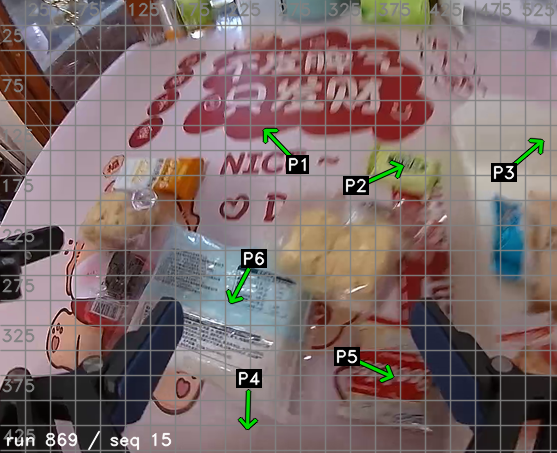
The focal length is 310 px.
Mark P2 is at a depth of 25.7 centimeters.
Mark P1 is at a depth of 34.1 centimeters.
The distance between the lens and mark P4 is 18.7 centimeters.
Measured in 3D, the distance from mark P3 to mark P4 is 35.3 centimeters.
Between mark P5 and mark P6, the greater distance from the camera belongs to mark P6.
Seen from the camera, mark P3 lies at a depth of 20.0 centimeters.
